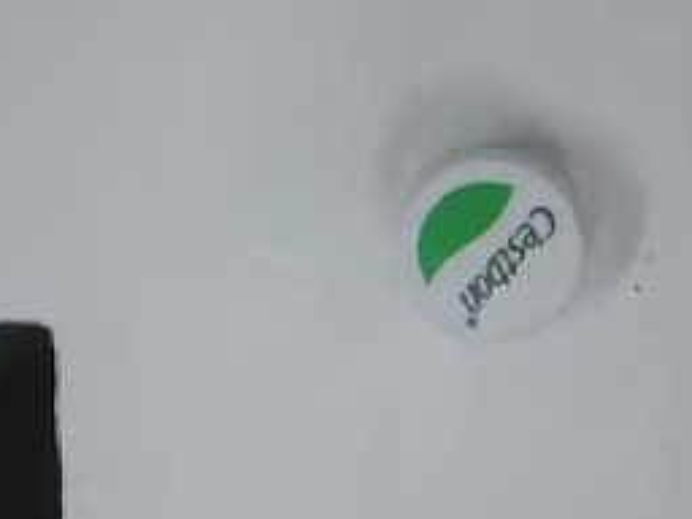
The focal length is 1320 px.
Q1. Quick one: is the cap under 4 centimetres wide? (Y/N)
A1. Y

